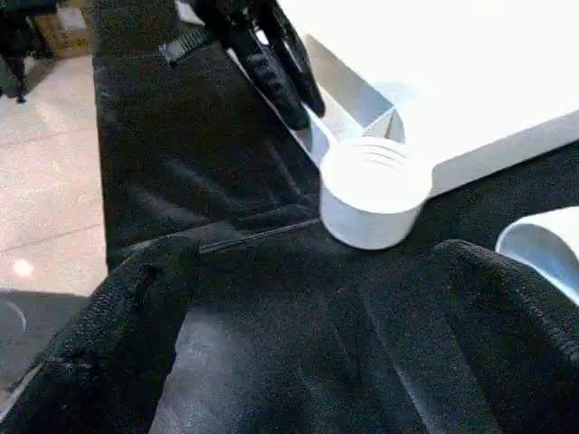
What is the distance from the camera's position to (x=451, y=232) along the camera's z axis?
224mm

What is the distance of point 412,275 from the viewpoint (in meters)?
0.204

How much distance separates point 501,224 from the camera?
0.229 m

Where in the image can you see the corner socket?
(373, 190)
